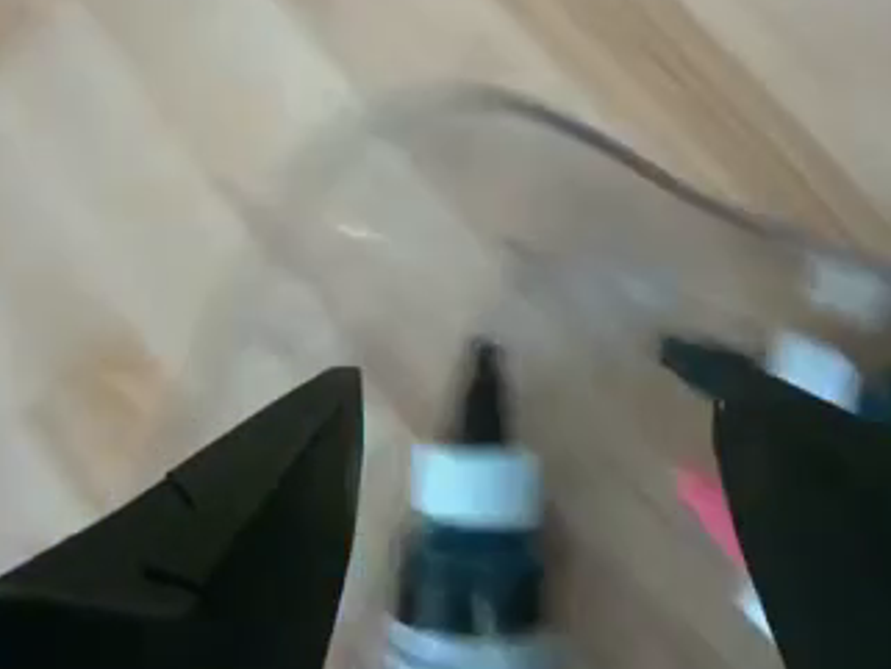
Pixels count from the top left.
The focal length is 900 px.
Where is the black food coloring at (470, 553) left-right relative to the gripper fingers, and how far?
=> 0.9 centimeters left, approximately.
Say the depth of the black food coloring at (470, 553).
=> Estimated at 18.5 centimeters.
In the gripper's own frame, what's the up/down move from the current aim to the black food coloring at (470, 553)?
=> Should be 6.8 centimeters down.
